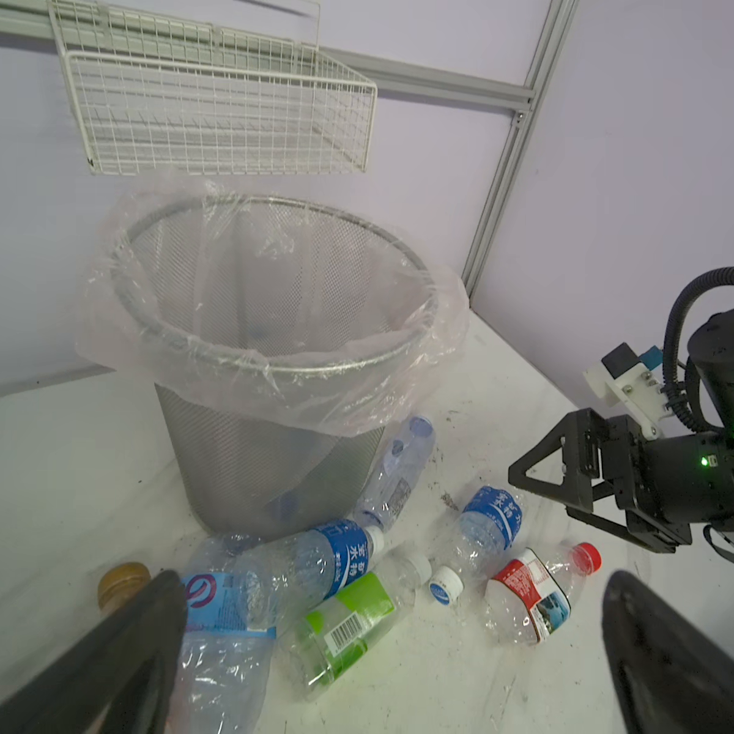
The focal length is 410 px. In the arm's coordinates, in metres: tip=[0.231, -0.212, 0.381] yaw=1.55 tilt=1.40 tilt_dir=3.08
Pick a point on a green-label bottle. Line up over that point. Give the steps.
Green-label bottle: at (349, 619)
Where the gripper would land: below the image
Gap right in the image ≈ 0.026 m
Gap up in the image ≈ 0.122 m
Image right, in the arm's axes = (cos(yaw), sin(yaw)) = (cos(1.55), sin(1.55)) = (0.021, 1.000)
Image up, in the arm's axes = (-sin(yaw), cos(yaw)) = (-1.000, 0.021)
Move = gap right × image right + gap up × image up = 0.026 × (0.021, 1.000) + 0.122 × (-1.000, 0.021) = (-0.121, 0.029) m
Target = tip + move = (0.231, -0.212) + (-0.121, 0.029) = (0.110, -0.183) m
Distance to move = √((-0.121)² + 0.029²) = 0.124 m
Already lined up (within 0.02 m)? 0.124 ≥ 0.02, so no
